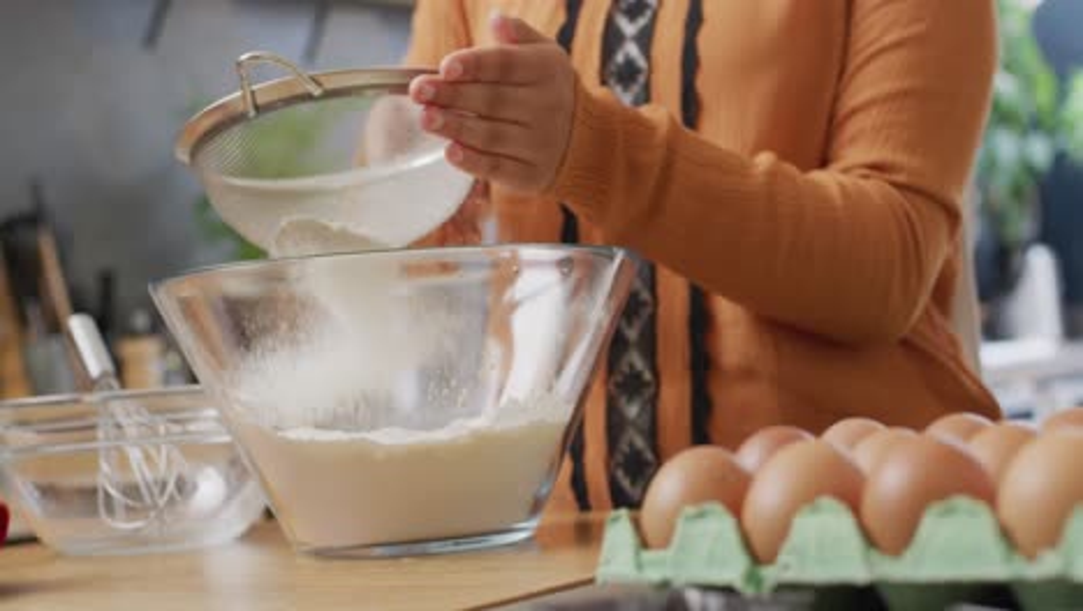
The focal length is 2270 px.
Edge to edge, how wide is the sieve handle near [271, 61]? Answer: The true width of the sieve handle near [271, 61] is 1.9 inches.
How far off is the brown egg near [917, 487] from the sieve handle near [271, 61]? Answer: A string stretched from the sieve handle near [271, 61] to the brown egg near [917, 487] would measure 20.4 inches.
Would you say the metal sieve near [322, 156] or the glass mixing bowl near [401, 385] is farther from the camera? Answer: Of the pair the metal sieve near [322, 156] and the glass mixing bowl near [401, 385], the one farther out is the metal sieve.
